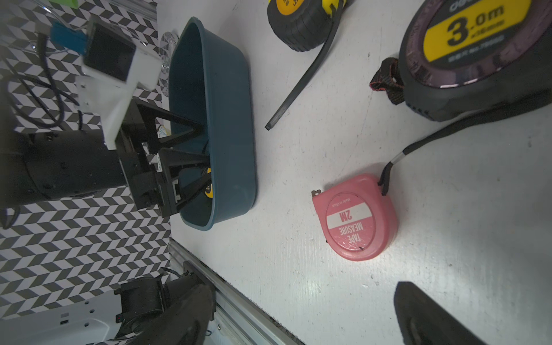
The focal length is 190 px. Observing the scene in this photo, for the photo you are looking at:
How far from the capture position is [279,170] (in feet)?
0.734

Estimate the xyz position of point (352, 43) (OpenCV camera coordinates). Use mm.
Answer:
(53, -101, 155)

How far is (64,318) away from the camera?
29.1cm

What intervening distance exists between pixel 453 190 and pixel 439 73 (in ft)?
0.216

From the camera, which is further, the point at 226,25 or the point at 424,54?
the point at 226,25

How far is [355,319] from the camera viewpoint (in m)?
0.168

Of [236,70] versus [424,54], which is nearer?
[424,54]

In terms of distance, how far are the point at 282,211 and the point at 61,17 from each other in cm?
77.5

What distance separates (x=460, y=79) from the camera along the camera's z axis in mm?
82

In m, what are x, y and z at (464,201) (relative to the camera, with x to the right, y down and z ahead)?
(0.104, 0.013, 0.112)

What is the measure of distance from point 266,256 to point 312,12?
0.244 m

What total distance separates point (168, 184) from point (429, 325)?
0.226 metres

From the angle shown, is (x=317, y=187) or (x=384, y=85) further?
(x=317, y=187)

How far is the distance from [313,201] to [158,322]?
0.125 m

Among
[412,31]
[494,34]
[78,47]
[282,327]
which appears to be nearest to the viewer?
[494,34]

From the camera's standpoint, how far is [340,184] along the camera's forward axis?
14.9cm

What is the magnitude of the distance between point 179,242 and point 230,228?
32.7cm

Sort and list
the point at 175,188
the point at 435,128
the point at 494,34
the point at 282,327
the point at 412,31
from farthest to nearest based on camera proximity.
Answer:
1. the point at 282,327
2. the point at 175,188
3. the point at 435,128
4. the point at 412,31
5. the point at 494,34

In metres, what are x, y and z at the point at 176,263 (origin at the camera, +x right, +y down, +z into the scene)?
(-0.344, 0.249, 0.605)

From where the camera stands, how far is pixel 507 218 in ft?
0.332

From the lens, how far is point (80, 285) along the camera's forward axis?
53.8 centimetres

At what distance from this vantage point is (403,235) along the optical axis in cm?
13.7

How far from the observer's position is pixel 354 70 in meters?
0.154
